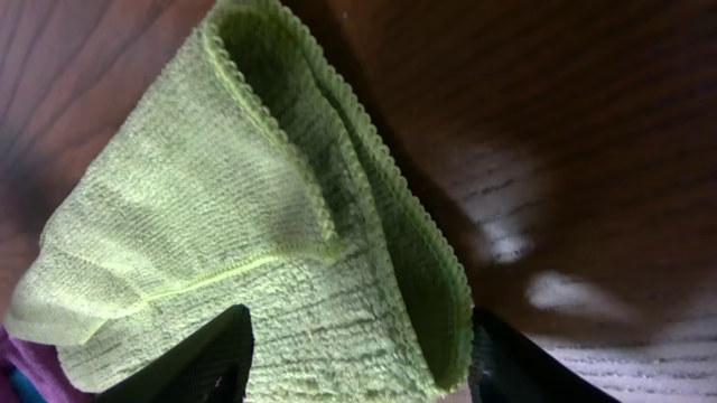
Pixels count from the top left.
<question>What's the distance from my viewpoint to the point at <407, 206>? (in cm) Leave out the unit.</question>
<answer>8.7</answer>
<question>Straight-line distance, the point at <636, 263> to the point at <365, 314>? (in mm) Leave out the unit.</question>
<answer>59</answer>
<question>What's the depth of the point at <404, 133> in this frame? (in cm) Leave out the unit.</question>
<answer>8.8</answer>
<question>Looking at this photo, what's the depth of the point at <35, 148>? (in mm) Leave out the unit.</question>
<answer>209</answer>
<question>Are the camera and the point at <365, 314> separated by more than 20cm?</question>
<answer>No.</answer>
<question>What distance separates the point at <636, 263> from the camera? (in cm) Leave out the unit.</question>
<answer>7.2</answer>
